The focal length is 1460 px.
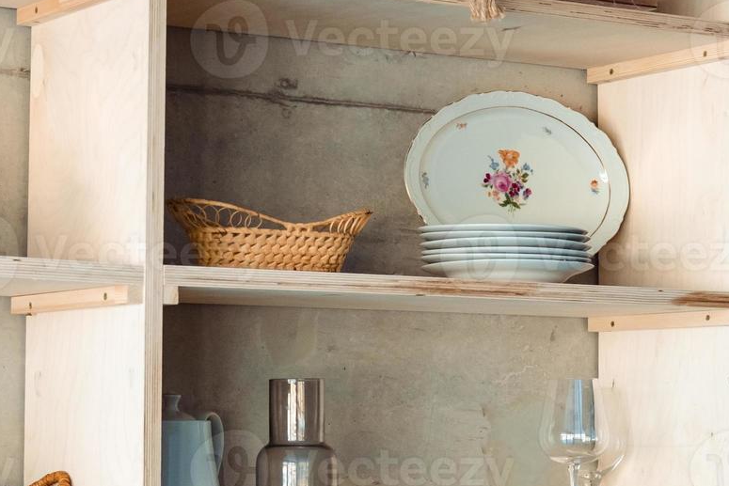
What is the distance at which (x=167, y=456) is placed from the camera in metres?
1.95

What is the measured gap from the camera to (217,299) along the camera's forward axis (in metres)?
2.13

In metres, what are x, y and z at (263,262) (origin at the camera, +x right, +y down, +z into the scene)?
(-0.14, 0.03, 1.99)

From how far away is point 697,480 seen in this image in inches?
91.2

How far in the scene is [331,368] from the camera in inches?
90.9

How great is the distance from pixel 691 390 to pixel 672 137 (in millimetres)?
412

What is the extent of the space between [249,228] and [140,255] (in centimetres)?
18

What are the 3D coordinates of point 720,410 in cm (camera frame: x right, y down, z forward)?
(55, 26, 229)

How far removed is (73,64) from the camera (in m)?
2.04

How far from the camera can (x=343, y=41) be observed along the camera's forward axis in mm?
2355

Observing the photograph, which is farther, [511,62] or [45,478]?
[511,62]

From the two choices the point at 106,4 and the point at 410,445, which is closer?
the point at 106,4

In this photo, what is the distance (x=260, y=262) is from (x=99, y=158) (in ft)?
0.85

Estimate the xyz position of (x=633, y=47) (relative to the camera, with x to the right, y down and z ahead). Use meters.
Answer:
(0.43, -0.31, 2.37)

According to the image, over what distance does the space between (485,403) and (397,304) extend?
340 millimetres

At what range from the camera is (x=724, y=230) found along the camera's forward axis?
7.59 feet

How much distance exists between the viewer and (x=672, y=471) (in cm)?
236

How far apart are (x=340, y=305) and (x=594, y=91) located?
649 millimetres

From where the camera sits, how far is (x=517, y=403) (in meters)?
2.46

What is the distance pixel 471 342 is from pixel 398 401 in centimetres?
17
